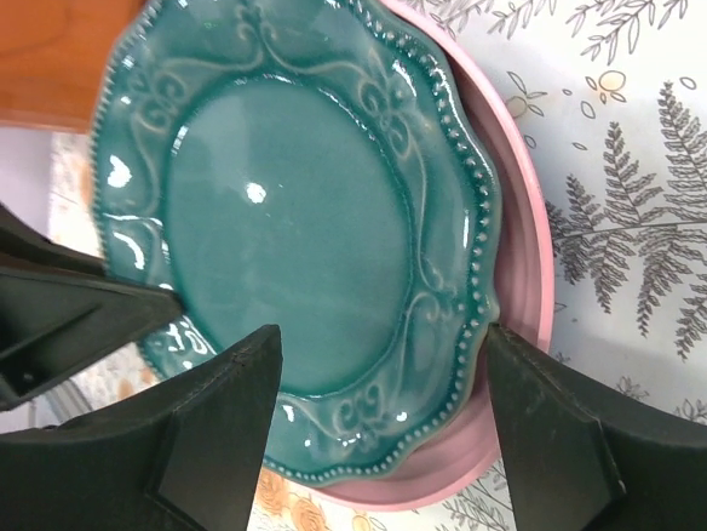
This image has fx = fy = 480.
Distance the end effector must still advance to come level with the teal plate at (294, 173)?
0.065 m
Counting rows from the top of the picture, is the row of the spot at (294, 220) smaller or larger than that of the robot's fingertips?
smaller
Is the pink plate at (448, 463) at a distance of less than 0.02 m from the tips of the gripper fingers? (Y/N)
N
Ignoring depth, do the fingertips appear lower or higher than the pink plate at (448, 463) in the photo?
higher
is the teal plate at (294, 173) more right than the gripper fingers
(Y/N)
N
